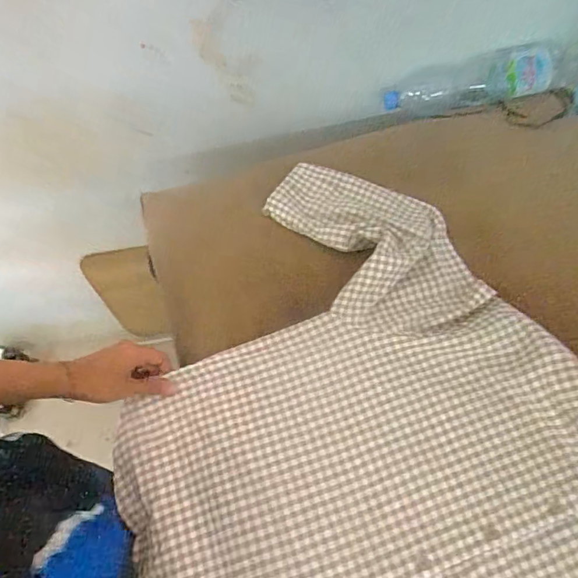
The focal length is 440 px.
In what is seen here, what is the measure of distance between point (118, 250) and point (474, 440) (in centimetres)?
97.9

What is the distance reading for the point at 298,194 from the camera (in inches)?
28.72

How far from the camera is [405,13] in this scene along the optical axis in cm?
78.1

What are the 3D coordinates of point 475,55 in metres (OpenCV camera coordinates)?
(0.365, -0.457, 0.863)

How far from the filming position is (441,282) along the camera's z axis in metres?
0.648

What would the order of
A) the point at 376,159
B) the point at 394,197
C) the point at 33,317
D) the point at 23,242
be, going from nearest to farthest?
the point at 394,197
the point at 376,159
the point at 23,242
the point at 33,317

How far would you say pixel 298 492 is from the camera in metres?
0.508

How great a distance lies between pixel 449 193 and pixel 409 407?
572 millimetres

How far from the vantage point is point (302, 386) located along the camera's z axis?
0.577 m

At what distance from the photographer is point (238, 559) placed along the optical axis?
0.491 meters

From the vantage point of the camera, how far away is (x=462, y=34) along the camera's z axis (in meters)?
0.830

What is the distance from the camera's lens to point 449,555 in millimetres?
469

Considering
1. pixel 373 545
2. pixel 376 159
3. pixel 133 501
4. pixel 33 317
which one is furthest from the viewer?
pixel 33 317

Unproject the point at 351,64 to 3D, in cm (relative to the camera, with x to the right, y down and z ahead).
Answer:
(12.7, -45.5, 89.7)

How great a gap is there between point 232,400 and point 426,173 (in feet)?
2.128

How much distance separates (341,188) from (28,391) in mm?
535

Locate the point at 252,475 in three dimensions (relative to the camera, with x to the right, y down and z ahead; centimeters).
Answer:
(-4.3, 22.0, 52.1)

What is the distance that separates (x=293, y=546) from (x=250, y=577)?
2.20 inches

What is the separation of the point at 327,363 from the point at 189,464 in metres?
0.216

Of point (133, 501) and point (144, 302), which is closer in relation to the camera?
point (133, 501)

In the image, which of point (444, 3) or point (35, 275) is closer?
point (444, 3)

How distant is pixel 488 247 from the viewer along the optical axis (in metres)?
1.023

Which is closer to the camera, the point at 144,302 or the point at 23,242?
the point at 23,242
